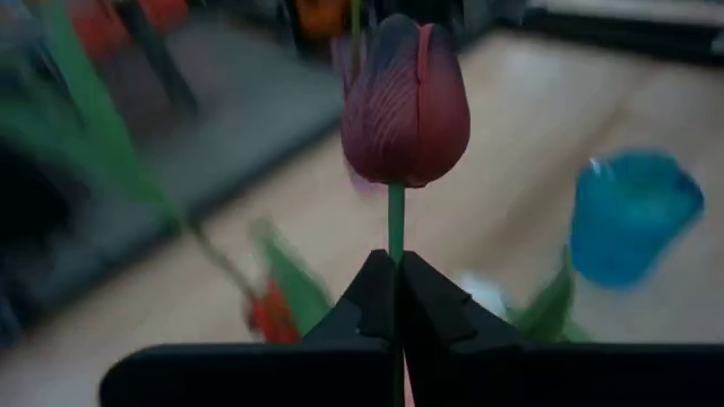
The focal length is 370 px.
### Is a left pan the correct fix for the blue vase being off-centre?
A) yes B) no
B

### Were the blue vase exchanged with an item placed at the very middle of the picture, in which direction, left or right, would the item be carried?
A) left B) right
B

